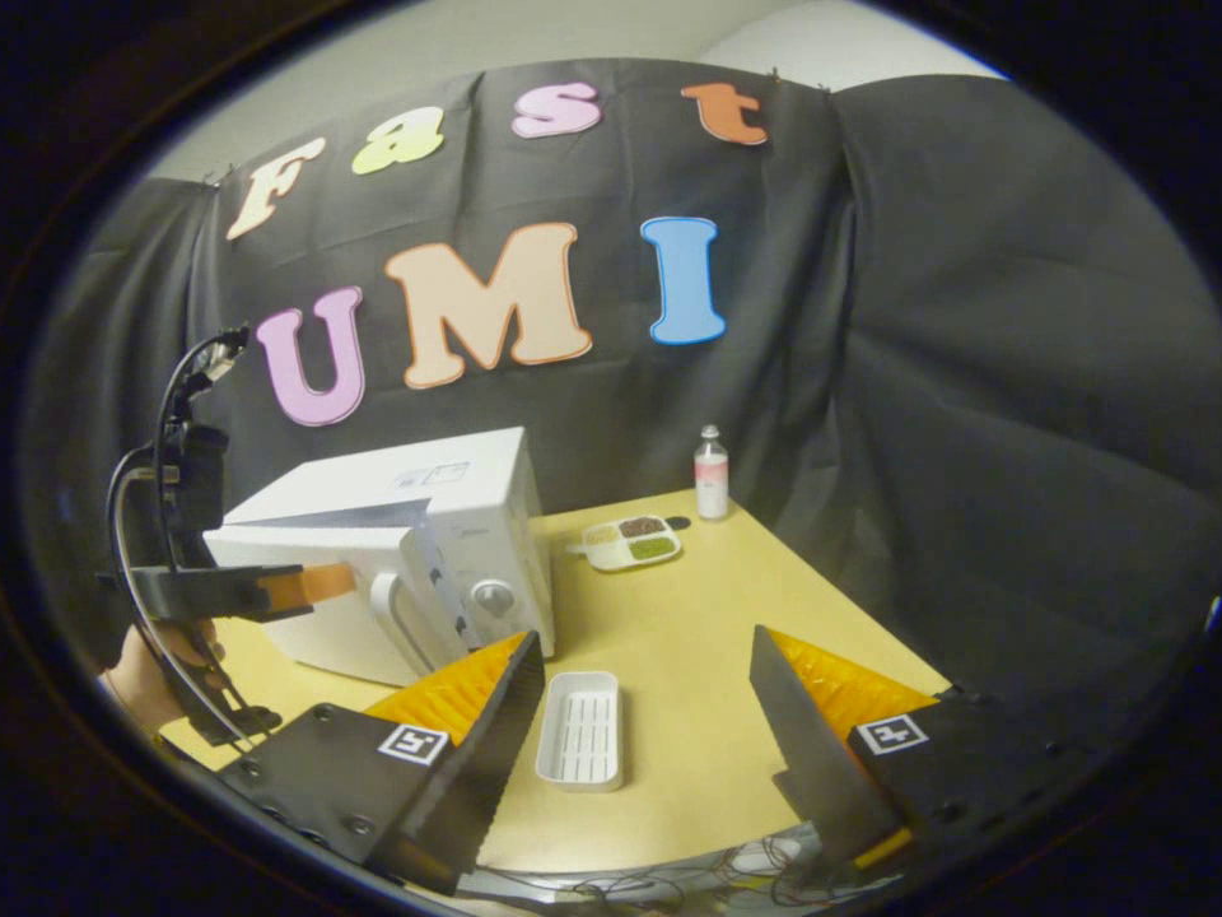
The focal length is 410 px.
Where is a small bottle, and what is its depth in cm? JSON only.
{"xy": [712, 474], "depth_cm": 72.5}
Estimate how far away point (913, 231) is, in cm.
54.2
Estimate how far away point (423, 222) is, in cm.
58.1
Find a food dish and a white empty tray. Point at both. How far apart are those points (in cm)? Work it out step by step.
Food dish: at (629, 543), depth ~ 68.8 cm
White empty tray: at (581, 729), depth ~ 33.1 cm
Difference in the image plane ~ 16.0 cm
Depth difference = 68.8 - 33.1 = 35.7 cm
Total distance = sqrt(difference in the image plane**2 + depth difference**2) = sqrt(16.0**2 + 35.7**2) = 39.1 cm
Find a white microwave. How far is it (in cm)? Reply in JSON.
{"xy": [424, 561], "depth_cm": 35.4}
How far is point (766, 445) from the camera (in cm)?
90.0
